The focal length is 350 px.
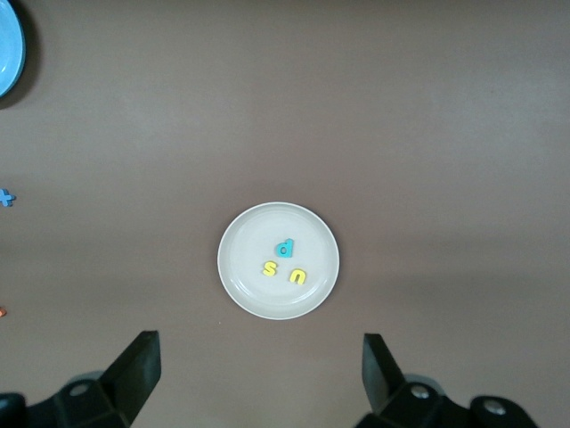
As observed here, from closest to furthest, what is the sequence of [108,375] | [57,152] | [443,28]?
[108,375]
[443,28]
[57,152]

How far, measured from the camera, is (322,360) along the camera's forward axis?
0.610 m

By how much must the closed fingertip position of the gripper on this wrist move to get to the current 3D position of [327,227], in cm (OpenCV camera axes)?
(7.5, -4.0, 38.6)

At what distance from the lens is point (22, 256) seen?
23.83 inches

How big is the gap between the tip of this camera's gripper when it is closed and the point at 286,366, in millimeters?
499

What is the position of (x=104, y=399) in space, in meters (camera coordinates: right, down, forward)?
(-0.056, 0.056, 0.104)

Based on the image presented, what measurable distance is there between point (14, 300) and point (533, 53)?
37.86 inches

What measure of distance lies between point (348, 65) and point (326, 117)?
8.5cm

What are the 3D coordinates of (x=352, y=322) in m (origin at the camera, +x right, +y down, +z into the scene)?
(0.113, 0.185, 0.597)

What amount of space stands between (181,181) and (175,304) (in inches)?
8.55

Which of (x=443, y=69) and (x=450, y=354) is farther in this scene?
(x=450, y=354)

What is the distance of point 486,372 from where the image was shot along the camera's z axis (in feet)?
1.967

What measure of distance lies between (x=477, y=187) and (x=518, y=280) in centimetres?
17.5

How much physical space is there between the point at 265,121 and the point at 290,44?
124 millimetres

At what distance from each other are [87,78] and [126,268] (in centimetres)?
32.1

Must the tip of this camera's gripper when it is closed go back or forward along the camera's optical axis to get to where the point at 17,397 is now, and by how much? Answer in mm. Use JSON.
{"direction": "back", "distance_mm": 42}

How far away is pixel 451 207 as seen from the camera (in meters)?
0.561

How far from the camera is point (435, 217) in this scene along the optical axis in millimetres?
564

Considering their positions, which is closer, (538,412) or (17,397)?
(17,397)

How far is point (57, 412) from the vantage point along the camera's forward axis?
0.097m

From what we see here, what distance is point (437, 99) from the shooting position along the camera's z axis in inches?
21.13

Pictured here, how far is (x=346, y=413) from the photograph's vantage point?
623 millimetres

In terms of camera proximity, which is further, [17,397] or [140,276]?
[140,276]

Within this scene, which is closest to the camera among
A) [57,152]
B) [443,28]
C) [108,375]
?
[108,375]

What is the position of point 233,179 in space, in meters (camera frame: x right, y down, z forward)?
(-0.088, -0.059, 0.569)

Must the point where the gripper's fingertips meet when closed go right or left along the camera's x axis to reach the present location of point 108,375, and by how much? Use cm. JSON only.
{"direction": "left", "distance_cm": 4.9}

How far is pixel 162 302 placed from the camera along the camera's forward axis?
607 millimetres
